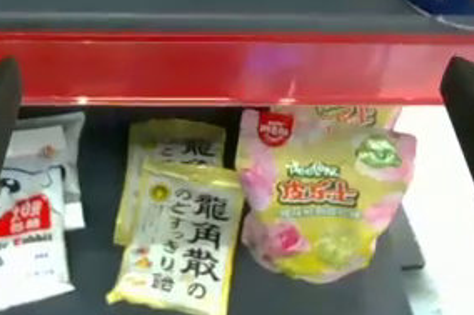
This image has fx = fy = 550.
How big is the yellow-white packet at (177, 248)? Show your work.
Real size ~ 18.8 cm
Opposite edges: (166, 309), (193, 165)
Size in pixels = sqrt((193 - 166)**2 + (309 - 165)**2) = 147 px
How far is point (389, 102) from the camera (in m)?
0.31
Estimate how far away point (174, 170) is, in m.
0.72
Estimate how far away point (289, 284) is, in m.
0.66
